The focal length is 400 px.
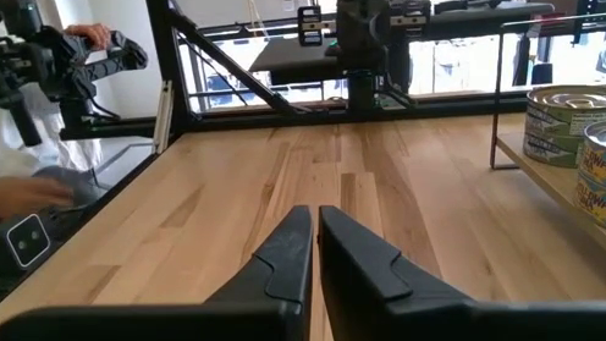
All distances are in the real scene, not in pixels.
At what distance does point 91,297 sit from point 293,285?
364mm

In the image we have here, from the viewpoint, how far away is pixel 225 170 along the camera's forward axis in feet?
1.970

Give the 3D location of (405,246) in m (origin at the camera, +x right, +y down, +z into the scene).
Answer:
(0.099, 0.073, 0.396)

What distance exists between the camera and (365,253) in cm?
7.7

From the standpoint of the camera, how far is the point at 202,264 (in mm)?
392

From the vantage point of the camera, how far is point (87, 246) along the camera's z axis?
0.436 m

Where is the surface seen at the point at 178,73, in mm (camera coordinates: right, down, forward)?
(-238, -185, 739)

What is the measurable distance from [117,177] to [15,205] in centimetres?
14.5

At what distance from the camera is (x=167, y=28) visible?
2.304 feet

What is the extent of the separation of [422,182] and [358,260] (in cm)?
45.9

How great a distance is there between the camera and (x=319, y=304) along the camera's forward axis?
33.3cm

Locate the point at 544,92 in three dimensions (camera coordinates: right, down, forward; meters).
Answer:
(0.271, -0.089, 0.457)

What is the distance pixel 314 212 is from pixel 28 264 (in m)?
0.306

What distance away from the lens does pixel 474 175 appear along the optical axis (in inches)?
20.34

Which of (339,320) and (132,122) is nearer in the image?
(339,320)

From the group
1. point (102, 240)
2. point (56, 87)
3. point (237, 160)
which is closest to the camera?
point (102, 240)

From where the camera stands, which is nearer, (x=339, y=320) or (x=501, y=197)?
(x=339, y=320)

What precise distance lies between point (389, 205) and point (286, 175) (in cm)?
16.3

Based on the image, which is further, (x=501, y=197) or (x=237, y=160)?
(x=237, y=160)

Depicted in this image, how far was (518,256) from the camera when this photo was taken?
370 millimetres

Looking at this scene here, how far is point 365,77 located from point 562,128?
1.194ft

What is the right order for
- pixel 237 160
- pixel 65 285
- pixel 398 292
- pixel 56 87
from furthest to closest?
1. pixel 56 87
2. pixel 237 160
3. pixel 65 285
4. pixel 398 292

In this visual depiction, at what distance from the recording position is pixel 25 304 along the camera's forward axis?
0.355 metres
